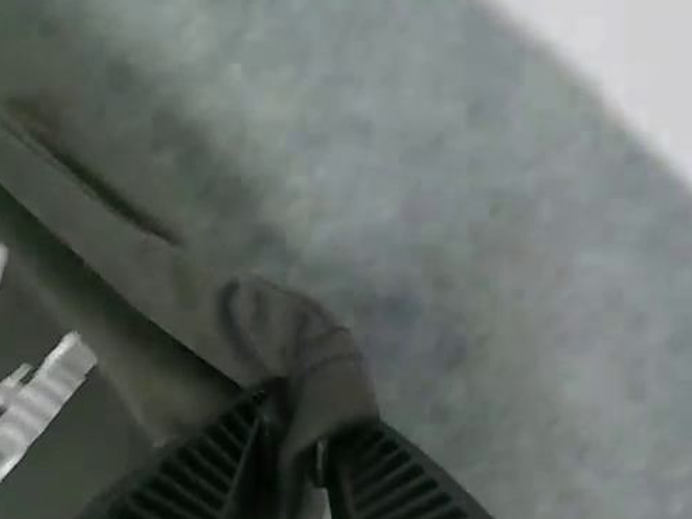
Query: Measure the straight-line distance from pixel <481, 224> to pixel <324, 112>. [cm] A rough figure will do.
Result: 8
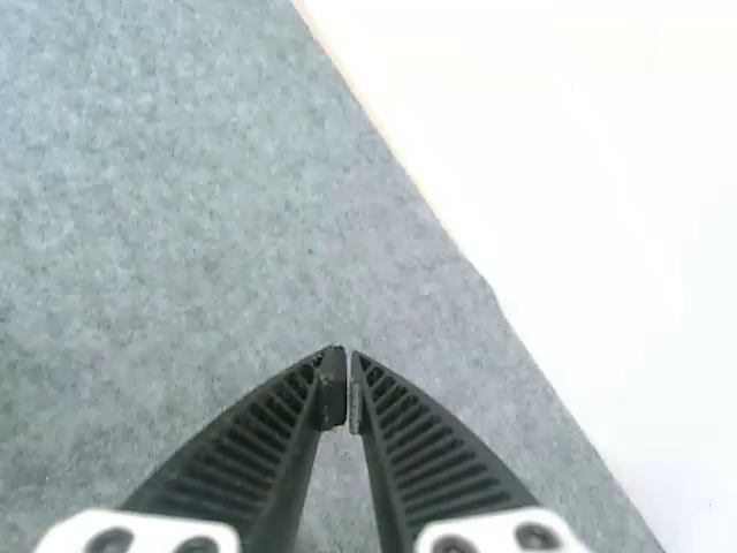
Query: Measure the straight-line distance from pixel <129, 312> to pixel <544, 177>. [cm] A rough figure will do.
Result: 29
